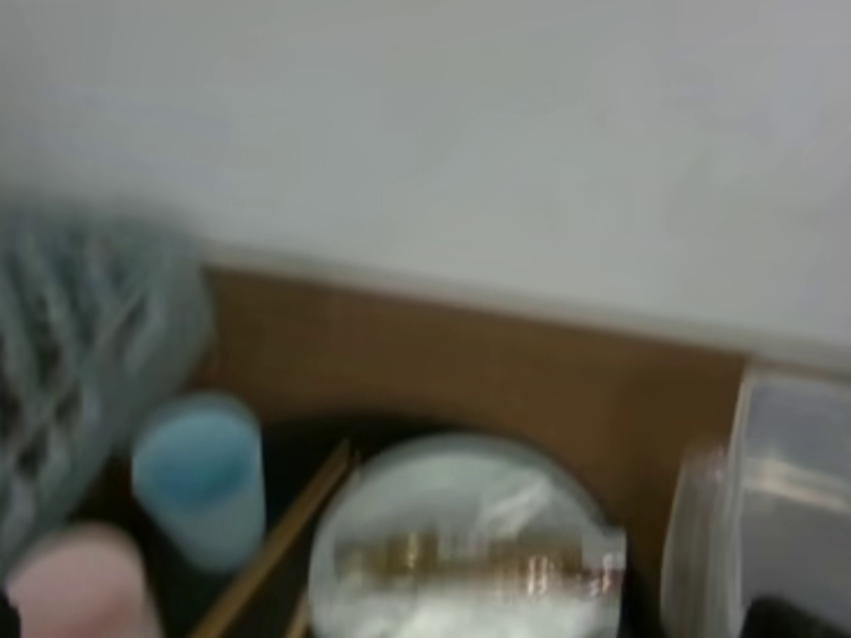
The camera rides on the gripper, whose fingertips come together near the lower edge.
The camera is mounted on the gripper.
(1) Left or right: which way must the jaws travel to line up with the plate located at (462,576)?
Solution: Right
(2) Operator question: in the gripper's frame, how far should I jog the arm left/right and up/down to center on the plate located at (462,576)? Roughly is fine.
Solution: Right 5 centimeters, then down 24 centimeters
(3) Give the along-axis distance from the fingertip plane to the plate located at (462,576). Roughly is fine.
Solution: 29 centimeters
